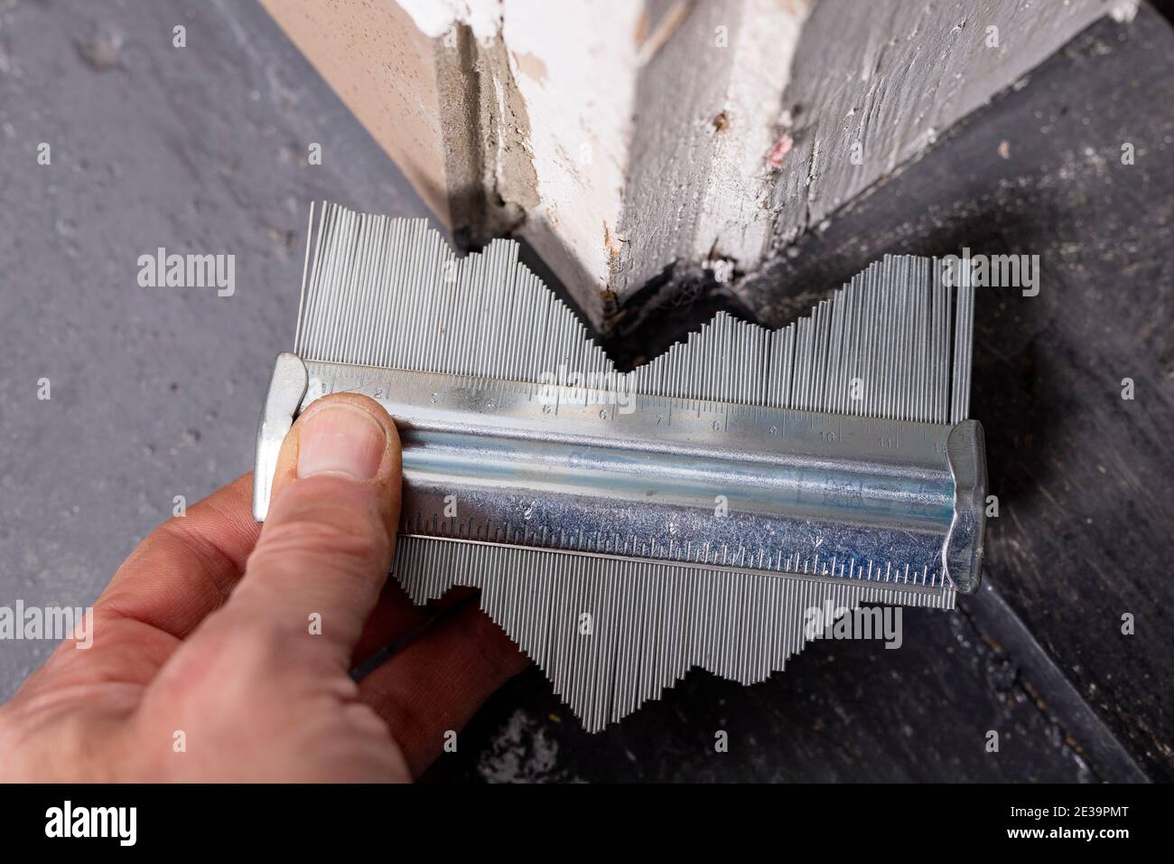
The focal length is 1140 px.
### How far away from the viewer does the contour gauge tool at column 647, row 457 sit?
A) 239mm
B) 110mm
A

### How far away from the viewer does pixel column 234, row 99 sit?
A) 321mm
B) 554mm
A

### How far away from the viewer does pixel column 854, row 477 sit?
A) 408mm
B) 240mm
B

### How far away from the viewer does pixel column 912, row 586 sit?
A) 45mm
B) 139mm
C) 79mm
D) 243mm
D

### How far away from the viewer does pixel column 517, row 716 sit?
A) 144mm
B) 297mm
B

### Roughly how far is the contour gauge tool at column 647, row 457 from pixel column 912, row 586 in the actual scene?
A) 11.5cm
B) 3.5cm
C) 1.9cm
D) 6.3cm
D

